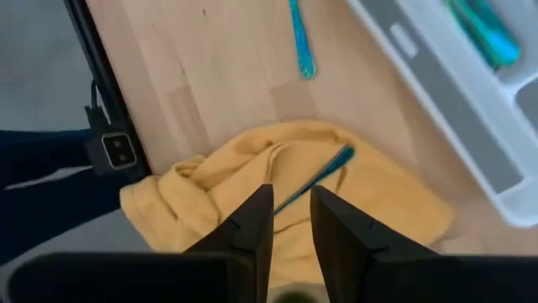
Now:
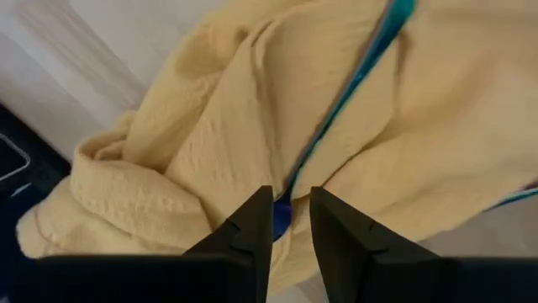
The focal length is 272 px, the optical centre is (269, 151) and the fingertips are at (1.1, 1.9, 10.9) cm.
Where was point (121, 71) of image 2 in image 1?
[203, 135]
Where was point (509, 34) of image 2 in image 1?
[393, 185]
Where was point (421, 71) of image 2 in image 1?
[350, 188]
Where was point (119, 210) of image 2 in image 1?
[178, 203]
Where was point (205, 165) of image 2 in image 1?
[228, 196]
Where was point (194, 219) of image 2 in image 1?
[212, 222]
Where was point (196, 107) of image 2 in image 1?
[235, 167]
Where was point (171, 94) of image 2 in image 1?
[225, 157]
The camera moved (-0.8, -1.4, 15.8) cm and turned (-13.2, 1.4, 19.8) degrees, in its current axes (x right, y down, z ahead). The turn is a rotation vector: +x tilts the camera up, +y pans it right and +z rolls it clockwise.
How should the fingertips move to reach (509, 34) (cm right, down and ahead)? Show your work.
Same point in image 1: (393, 185)
Lens distortion: small
Corrected for the turn = (393, 185) rotated by (13.2, -1.4, -19.8) degrees = (380, 80)
Shift in x = 380 - 509 = -129 px
Pixels from centre = 380 - 269 = 111 px
Depth = (focal length * move right - pixels from centre * move ahead) / shift = (272 * (-0.8) - 111 * 15.8) / (-129) = (-217.6 - 1753.8) / (-129) = -1971.4 / (-129) = 15.3 cm
Right of the camera: about 13.7 cm
Down from the camera: about -6.7 cm
From the fingertips = (right, down, depth) - fingertips = (13.7, -6.7, 15.3) - (1.1, 1.9, 10.9) = (12.6, -8.6, 4.4) cm
Is that point where the fingertips would close? no
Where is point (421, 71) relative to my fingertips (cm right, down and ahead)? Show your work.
Same point in image 1: (350, 188)
Lens distortion: small
Corrected for the turn = (350, 188) rotated by (13.2, -1.4, -19.8) degrees = (340, 98)
Shift in x = 340 - 421 = -81 px
Pixels from centre = 340 - 269 = 71 px
Depth = (focal length * move right - pixels from centre * move ahead) / shift = (272 * (-0.8) - 71 * 15.8) / (-81) = (-217.6 - 1121.8) / (-81) = -1339.4 / (-81) = 16.5 cm
Right of the camera: about 9.4 cm
Down from the camera: about -5.0 cm
From the fingertips = (right, down, depth) - fingertips = (9.4, -5.0, 16.5) - (1.1, 1.9, 10.9) = (8.3, -6.9, 5.6) cm
Is that point where the fingertips would close? no
